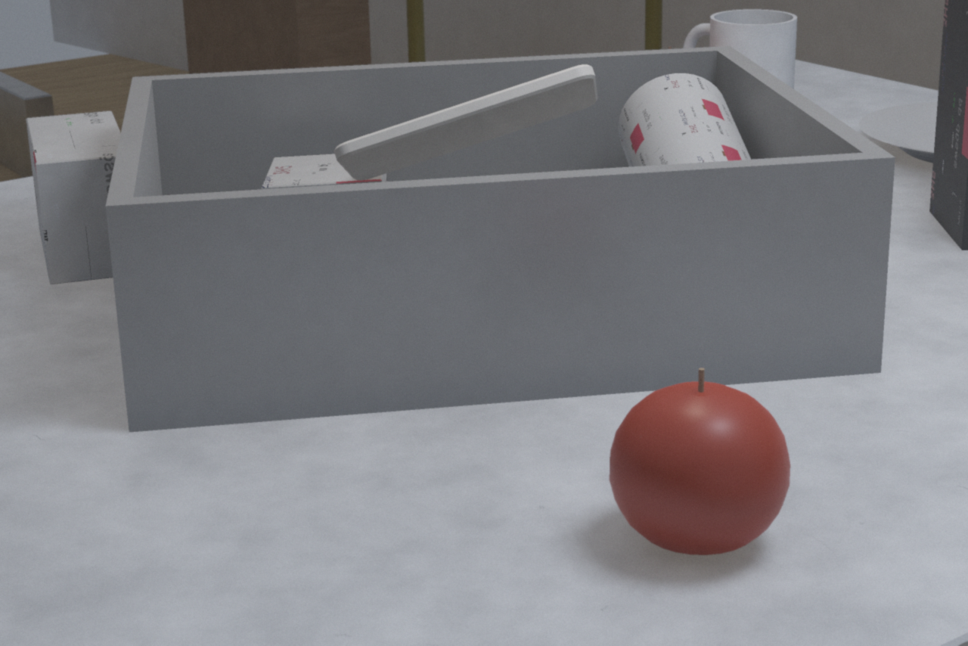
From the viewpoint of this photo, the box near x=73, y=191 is 106.5 centimeters away.
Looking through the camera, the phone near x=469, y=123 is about 93.2 centimeters away.
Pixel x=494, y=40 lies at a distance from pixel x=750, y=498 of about 375.2 centimeters.
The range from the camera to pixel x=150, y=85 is 107.1 centimeters.
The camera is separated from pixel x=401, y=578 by 71.3 centimeters.
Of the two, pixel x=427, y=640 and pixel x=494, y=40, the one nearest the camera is pixel x=427, y=640.
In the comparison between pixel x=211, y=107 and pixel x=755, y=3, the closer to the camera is pixel x=211, y=107.
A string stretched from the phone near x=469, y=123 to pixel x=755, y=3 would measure 294.9 centimeters.
